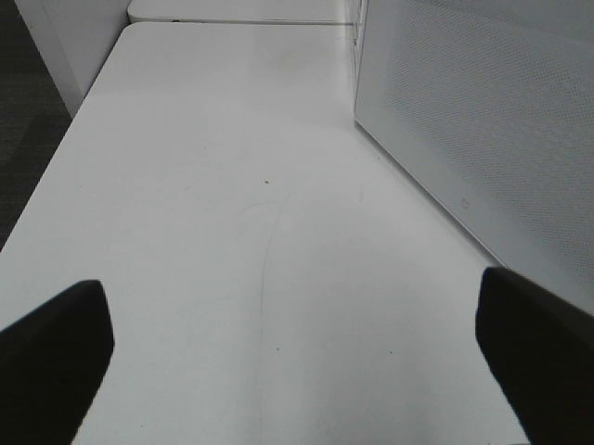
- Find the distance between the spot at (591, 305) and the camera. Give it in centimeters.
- Its depth is about 34.1 centimeters.
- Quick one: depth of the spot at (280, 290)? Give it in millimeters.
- It's roughly 410 millimeters from the lens.
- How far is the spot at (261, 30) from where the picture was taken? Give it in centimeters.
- Depth: 70.0 centimeters.
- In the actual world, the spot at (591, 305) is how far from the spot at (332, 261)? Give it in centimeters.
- Close to 20.5 centimeters.
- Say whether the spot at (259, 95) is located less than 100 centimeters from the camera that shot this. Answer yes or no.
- yes
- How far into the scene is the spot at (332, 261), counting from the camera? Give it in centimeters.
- Around 43.0 centimeters.
